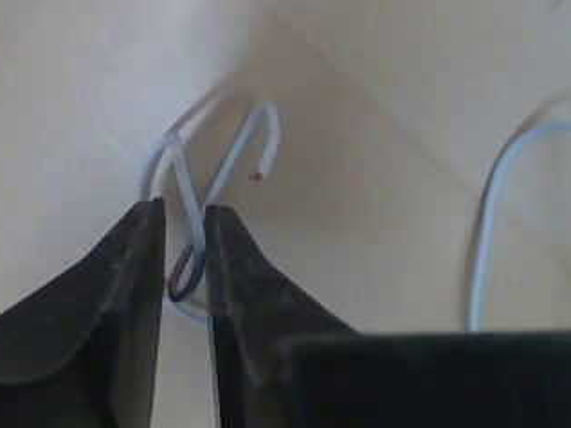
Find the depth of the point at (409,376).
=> approx. 1.4 inches
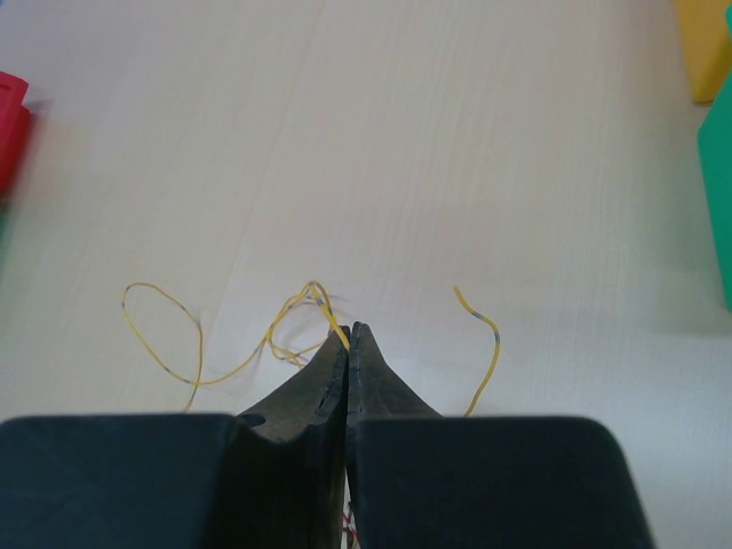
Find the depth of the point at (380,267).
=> approx. 11.0 inches
